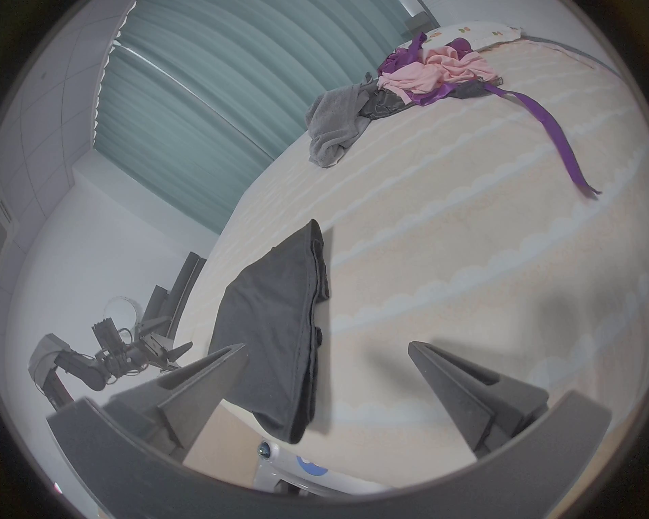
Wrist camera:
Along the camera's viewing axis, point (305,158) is 22.6in out.
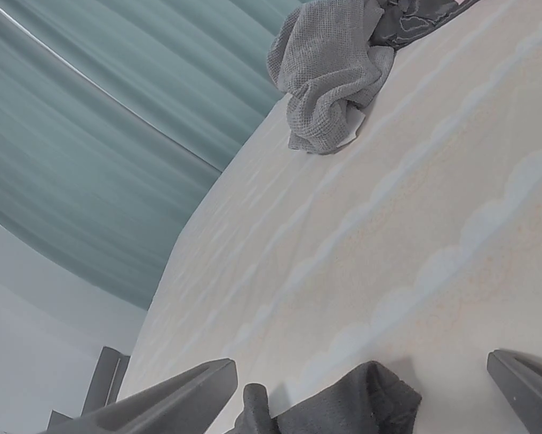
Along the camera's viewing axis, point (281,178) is 14.9in out.
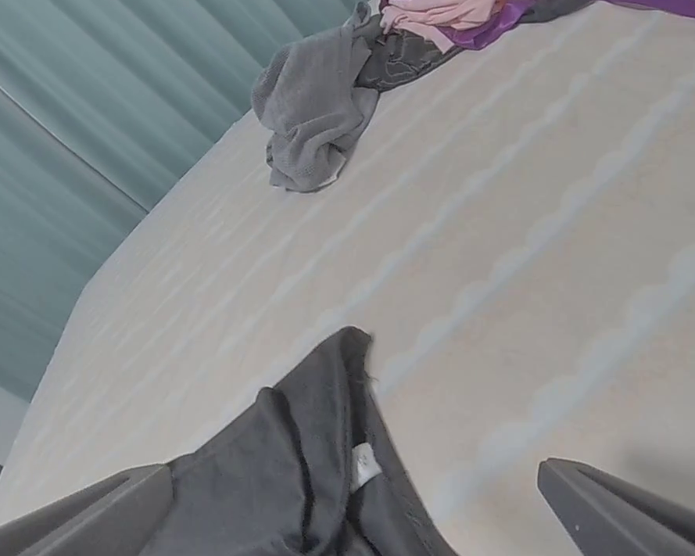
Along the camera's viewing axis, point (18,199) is 58.0in out.
